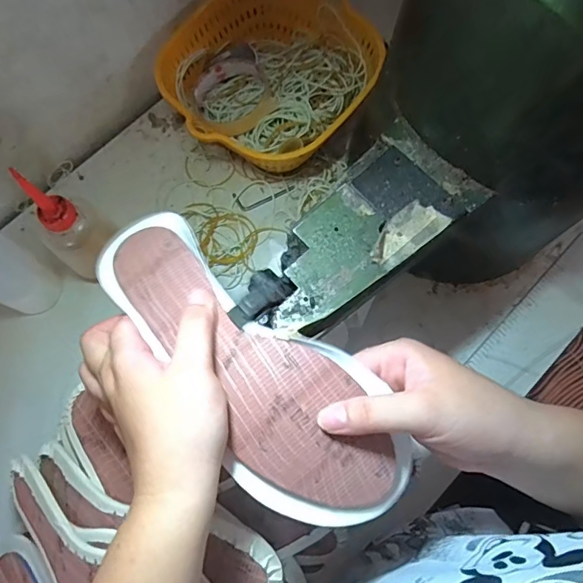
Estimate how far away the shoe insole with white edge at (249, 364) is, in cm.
30.7
